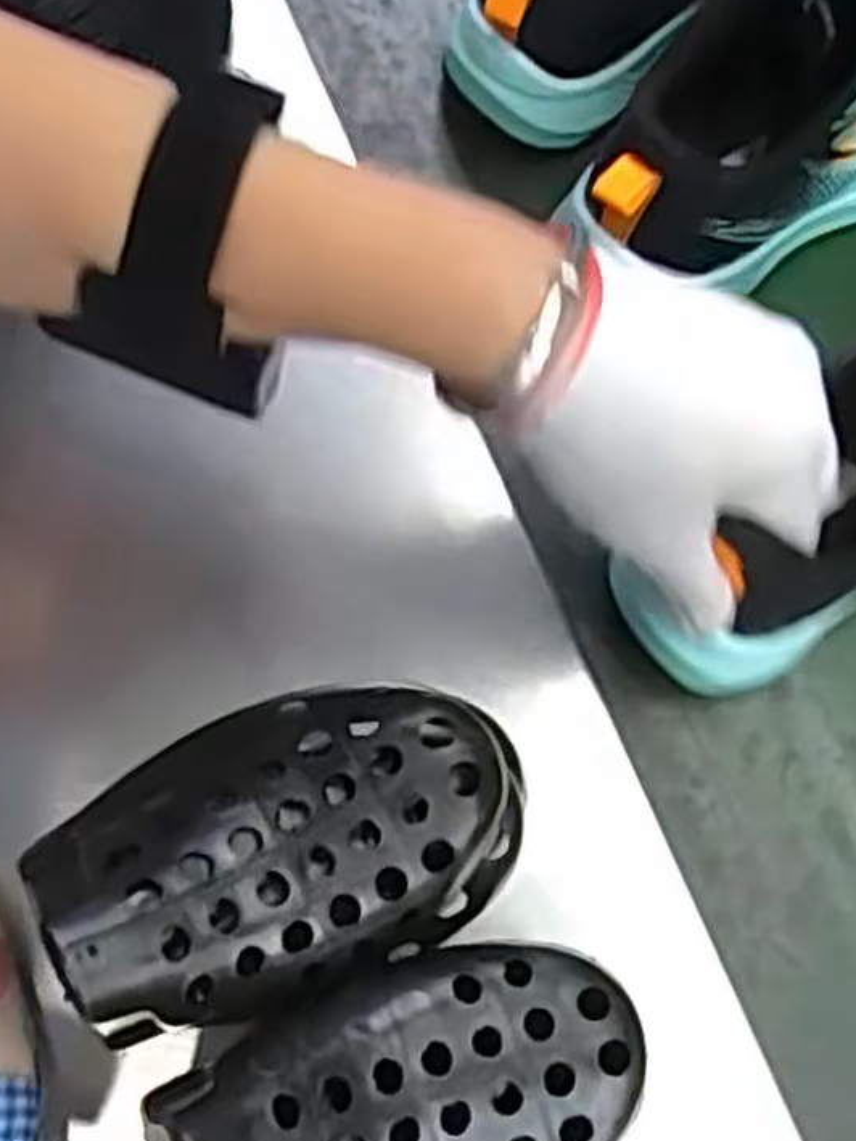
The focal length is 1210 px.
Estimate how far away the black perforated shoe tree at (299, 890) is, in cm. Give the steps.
Opposite edges: (42, 949), (516, 753)
Physical size ≈ 13.5 cm
Size in the image = √((516 - 42)² + (949 - 753)²) = 513 px
Distance from the camera = focal length × physical size / size in the image = 1210 × 13.5 / 513 = 31.8 cm
